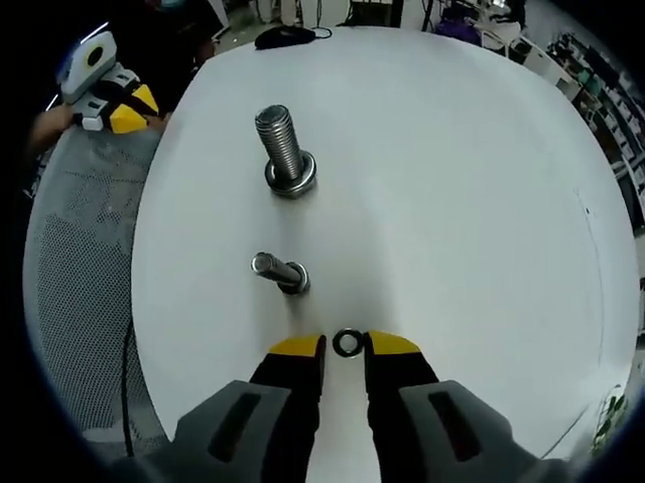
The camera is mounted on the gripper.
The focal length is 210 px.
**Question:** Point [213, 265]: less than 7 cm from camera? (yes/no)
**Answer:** no

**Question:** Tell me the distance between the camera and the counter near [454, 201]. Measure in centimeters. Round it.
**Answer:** 15 cm

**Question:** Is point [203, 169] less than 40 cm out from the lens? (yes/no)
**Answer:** yes

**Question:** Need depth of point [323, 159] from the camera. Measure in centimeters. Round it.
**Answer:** 16 cm

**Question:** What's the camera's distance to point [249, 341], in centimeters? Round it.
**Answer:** 12 cm

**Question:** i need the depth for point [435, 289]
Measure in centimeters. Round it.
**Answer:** 13 cm

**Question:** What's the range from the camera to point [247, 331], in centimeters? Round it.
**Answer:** 13 cm

